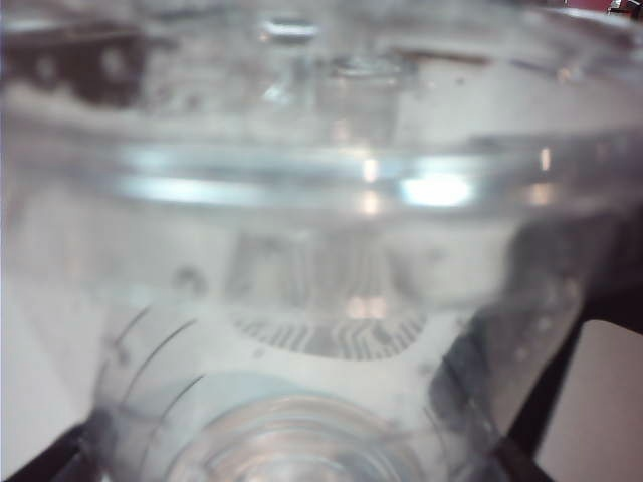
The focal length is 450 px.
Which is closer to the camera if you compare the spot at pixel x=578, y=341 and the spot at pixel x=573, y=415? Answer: The spot at pixel x=573, y=415, I think.
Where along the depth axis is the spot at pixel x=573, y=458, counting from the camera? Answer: Estimated at 5.7 in.
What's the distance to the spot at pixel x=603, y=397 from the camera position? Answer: The depth is 6.6 in.
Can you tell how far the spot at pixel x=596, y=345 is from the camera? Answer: 7.5 in, roughly.
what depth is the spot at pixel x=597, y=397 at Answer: It's roughly 6.6 in from the lens.
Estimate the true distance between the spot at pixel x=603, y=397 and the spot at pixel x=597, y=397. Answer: I get 0.1 in.
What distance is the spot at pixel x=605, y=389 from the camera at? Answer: Estimated at 6.7 in.
